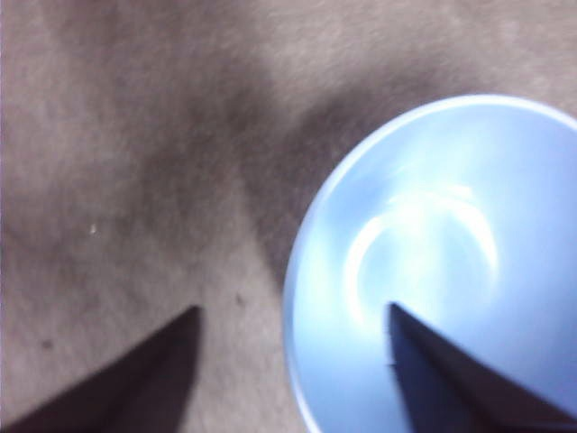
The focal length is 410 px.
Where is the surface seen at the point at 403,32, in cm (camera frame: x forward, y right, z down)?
(18.2, 4.8, -8.2)

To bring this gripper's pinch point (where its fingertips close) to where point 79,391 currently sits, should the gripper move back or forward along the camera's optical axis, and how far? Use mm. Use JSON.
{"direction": "back", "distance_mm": 45}

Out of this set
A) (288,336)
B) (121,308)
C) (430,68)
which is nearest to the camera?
(288,336)

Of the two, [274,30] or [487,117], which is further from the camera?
[274,30]

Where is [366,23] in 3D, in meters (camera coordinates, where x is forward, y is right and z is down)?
(0.180, 0.031, -0.084)

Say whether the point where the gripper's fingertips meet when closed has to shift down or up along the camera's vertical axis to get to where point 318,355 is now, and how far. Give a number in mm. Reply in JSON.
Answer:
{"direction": "down", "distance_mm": 19}

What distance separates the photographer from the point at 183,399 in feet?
0.347

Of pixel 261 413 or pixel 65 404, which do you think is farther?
pixel 261 413

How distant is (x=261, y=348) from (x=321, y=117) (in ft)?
0.331

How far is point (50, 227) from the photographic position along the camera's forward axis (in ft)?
0.516

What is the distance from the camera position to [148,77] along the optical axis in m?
0.164

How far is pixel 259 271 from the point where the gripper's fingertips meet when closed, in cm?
5.1

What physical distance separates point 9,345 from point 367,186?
148mm

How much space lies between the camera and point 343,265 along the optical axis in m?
0.168

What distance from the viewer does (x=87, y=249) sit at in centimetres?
15.9

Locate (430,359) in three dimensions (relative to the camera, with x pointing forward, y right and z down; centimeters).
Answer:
(8.7, 2.9, 3.0)

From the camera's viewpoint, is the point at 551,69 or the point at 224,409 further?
the point at 551,69

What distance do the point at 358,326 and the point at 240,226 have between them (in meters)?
0.064

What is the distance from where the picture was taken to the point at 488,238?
0.175 meters

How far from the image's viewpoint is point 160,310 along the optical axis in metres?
0.164

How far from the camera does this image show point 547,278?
168 millimetres

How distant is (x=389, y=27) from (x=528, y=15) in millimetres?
70

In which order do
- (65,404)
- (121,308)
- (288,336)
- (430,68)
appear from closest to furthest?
(65,404) → (288,336) → (121,308) → (430,68)

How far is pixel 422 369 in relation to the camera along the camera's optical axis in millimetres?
91

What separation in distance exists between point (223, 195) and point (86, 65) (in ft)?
0.237

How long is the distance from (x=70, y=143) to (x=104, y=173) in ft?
0.054

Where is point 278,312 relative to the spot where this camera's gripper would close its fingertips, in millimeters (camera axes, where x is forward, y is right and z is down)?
(50, -8, 11)
